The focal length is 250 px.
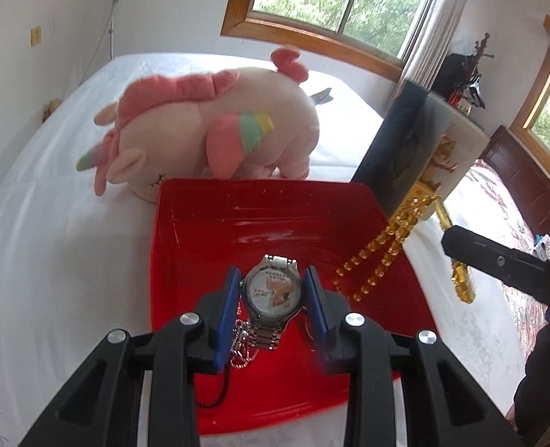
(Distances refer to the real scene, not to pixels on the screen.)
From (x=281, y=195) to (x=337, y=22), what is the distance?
1.838 m

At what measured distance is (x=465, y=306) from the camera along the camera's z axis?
11.79 inches

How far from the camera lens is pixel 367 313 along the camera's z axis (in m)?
0.265

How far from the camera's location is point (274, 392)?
0.621 feet

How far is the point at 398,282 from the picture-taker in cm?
25.2

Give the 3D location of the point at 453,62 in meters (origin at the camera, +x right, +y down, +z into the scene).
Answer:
(1.593, -1.408, 1.381)

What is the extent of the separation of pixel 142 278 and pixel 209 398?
0.138 meters

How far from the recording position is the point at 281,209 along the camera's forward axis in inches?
12.16

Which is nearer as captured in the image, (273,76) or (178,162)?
(178,162)

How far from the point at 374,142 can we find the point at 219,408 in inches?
12.68

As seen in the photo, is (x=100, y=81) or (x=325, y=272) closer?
(x=325, y=272)

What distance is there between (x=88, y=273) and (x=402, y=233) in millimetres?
302

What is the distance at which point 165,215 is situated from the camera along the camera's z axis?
244 millimetres

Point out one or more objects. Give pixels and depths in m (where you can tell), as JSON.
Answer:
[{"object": "thin chain", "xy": [240, 345]}, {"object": "white bedspread", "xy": [51, 272]}, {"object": "silver wristwatch", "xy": [273, 292], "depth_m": 0.113}, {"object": "pink plush unicorn", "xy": [207, 132], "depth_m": 0.234}, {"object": "red tray", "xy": [199, 255], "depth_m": 0.263}]

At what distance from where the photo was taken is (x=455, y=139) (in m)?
0.292

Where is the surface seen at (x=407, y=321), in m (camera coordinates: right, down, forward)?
(0.148, 0.110, 0.231)

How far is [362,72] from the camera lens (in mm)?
1596

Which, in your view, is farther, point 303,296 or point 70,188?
point 70,188
